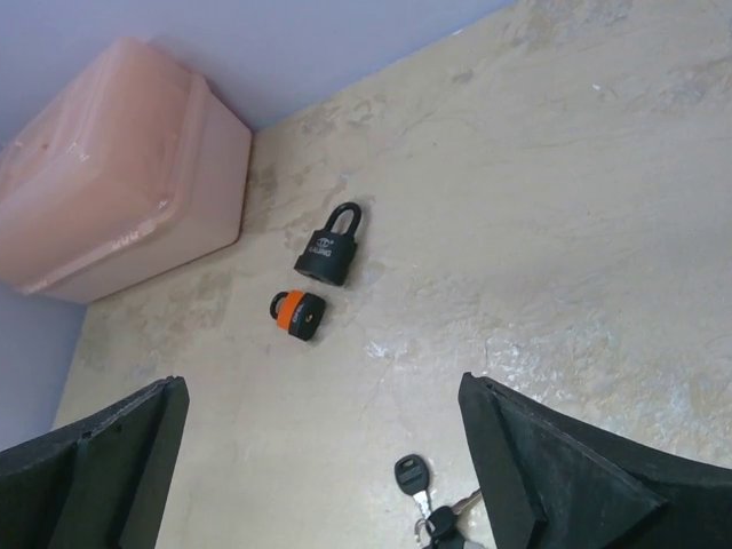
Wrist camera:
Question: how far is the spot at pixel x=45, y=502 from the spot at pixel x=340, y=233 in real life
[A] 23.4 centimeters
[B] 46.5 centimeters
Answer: [B] 46.5 centimeters

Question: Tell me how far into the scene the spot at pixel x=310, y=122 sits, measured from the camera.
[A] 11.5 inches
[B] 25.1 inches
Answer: [B] 25.1 inches

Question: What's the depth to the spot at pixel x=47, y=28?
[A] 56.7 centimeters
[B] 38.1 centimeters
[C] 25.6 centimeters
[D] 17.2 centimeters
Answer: [A] 56.7 centimeters

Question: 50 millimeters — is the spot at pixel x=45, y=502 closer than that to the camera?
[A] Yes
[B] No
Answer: [B] No

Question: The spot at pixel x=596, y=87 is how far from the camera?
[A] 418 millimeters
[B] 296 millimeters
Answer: [A] 418 millimeters

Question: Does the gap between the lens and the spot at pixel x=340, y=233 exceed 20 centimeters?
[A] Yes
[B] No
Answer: [A] Yes

